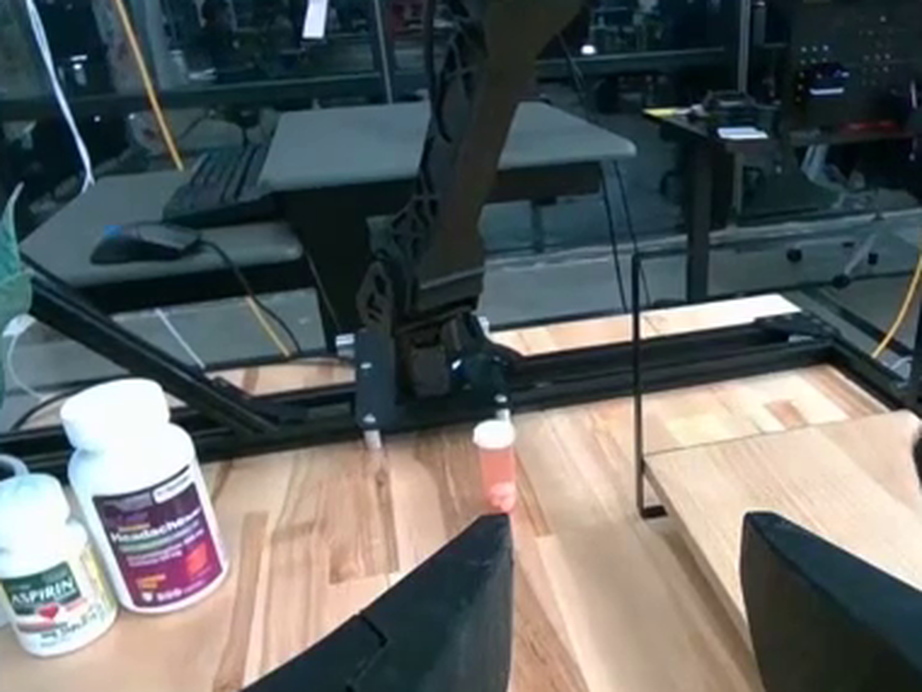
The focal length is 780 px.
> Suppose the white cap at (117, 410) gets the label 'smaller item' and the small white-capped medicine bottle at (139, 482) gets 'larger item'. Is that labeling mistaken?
No
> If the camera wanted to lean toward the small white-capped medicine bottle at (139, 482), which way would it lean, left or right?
Left
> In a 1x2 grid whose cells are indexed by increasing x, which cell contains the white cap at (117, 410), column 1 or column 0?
Column 0
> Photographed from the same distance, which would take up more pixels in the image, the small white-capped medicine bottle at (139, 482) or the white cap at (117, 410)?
The small white-capped medicine bottle
